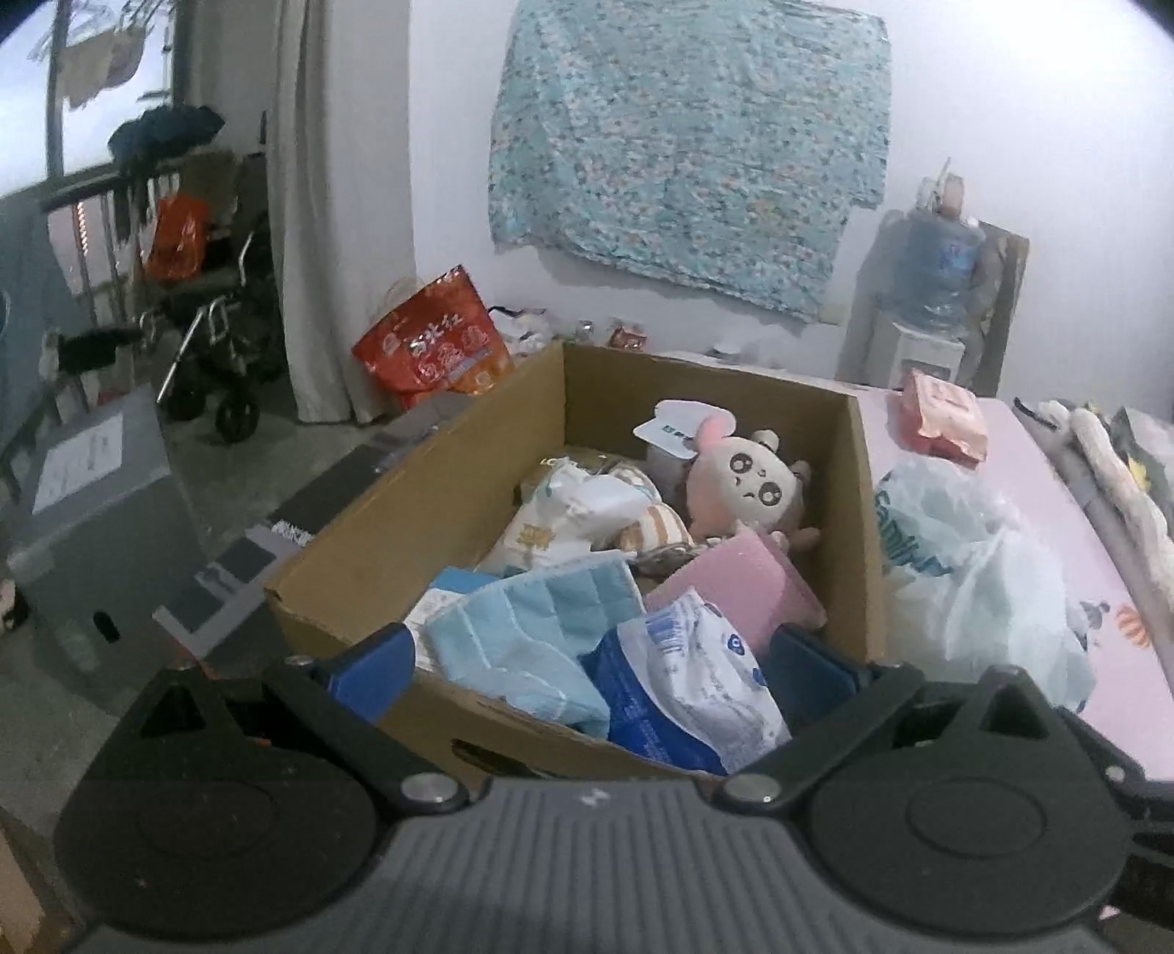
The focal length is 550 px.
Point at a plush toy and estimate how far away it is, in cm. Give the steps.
Position in the image: (739, 485)
Edges: (688, 476), (803, 487)
Apparent size = sqrt((803 - 688)**2 + (487 - 476)**2) = 116 px
Physical size ~ 9.4 cm
Depth = focal length * physical size / apparent size = 550 * 9.4 / 116 = 44.6 cm
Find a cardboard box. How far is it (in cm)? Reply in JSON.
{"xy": [434, 514], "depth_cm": 36.7}
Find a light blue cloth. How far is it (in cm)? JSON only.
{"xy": [703, 144], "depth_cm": 162.8}
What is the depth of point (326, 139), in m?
1.25
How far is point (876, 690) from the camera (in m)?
0.08
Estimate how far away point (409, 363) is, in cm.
152.4
